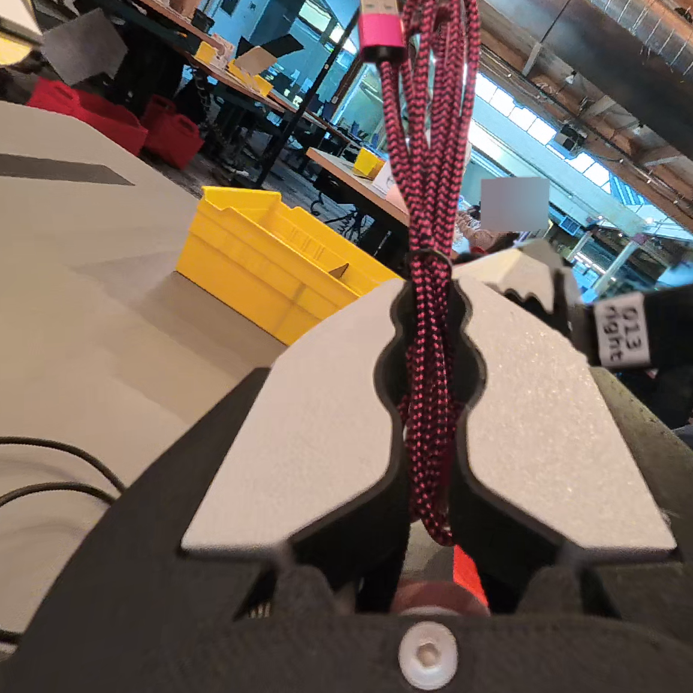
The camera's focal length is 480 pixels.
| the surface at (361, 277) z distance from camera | 715 mm |
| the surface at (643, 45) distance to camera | 3347 mm |
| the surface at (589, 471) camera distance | 68 mm |
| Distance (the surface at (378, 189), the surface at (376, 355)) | 2067 mm |
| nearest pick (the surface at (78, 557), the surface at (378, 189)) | the surface at (78, 557) |
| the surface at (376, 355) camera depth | 97 mm |
